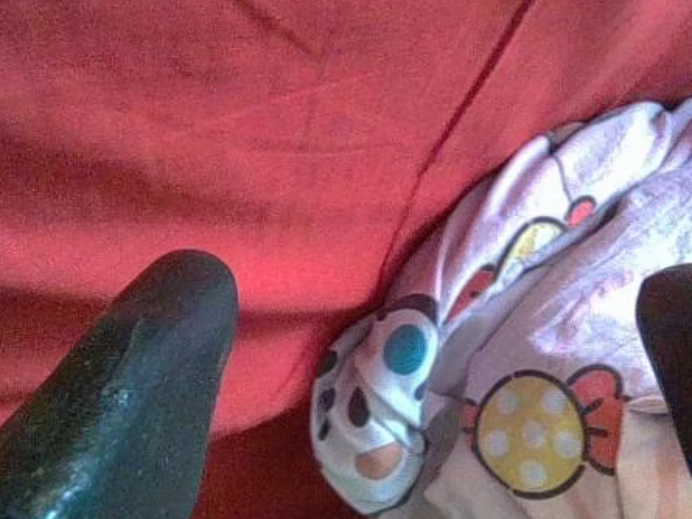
What's the camera depth reading for the spot at pixel <358, 418>? No need to be exact.
Answer: 361 mm
Find which of the spot at pixel <146, 400> and the spot at pixel <53, 45> lies farther from the camera.
Answer: the spot at pixel <53, 45>
From the camera's point of view, which is nearer: the spot at pixel <167, 22> or the spot at pixel <170, 142>?
Answer: the spot at pixel <167, 22>
